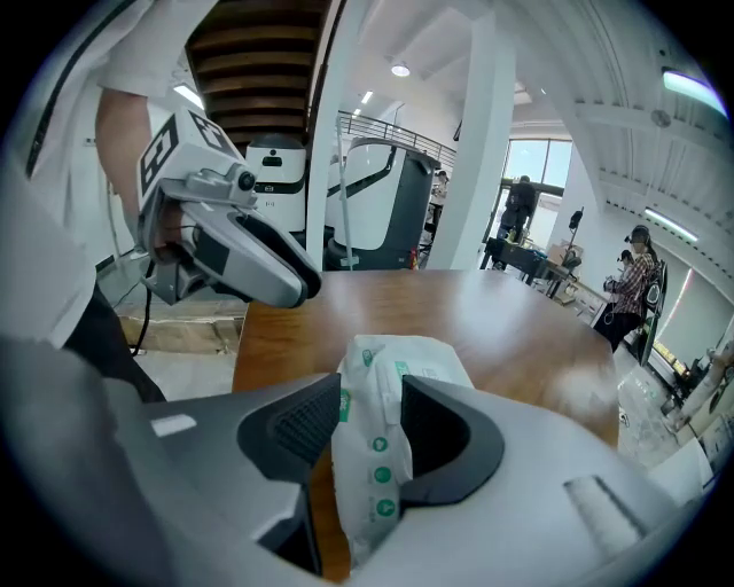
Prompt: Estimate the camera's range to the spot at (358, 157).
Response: The spot at (358, 157) sits 103.5cm from the camera.

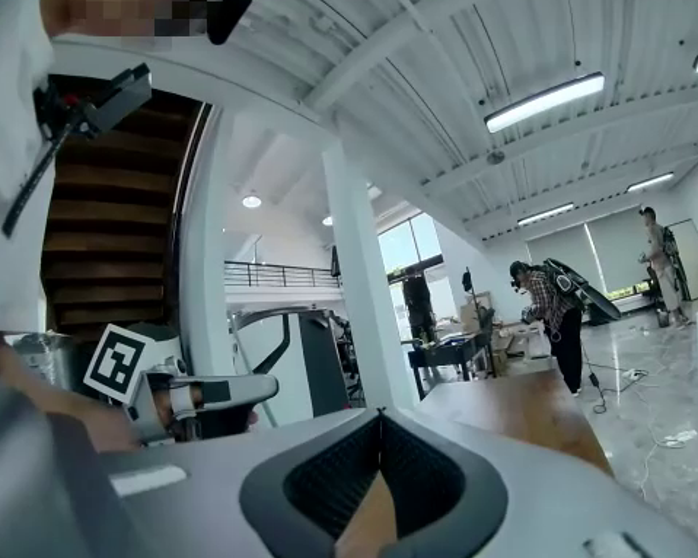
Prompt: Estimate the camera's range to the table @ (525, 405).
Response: The table @ (525, 405) sits 50.3cm from the camera.

